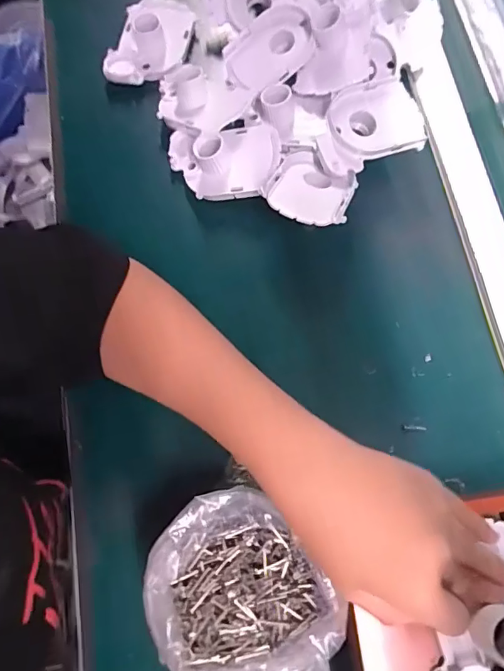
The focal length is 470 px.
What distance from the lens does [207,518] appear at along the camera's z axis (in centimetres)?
27.6

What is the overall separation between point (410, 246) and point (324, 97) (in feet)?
0.500

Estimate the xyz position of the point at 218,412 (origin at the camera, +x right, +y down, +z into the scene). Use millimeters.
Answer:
(-19, 45, 276)

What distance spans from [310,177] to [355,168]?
3.7cm

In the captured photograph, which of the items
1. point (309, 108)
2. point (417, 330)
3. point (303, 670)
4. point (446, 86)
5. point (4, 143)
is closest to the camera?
point (303, 670)

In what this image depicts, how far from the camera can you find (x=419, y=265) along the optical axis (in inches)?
15.53

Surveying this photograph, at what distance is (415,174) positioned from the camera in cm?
40.0

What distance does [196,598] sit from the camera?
26.7cm

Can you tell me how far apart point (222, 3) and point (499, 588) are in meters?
0.518

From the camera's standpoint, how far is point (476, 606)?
26.2 centimetres

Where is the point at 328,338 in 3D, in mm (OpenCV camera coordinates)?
(66, 2, 396)

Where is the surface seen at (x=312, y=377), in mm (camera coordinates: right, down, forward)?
(52, 35, 393)

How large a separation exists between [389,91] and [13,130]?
0.591 meters

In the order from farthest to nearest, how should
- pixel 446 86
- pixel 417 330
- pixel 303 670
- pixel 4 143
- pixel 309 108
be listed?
pixel 4 143, pixel 446 86, pixel 309 108, pixel 417 330, pixel 303 670

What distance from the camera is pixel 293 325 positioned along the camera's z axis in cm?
40.4

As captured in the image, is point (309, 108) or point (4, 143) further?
point (4, 143)

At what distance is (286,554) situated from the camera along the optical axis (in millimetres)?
279

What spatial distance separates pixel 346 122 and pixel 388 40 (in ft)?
0.293

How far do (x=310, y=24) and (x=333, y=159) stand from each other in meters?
0.134

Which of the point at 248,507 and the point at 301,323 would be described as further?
the point at 301,323

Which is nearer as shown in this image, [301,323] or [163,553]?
[163,553]

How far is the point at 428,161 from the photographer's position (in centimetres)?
40.2

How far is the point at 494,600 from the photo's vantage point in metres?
0.260
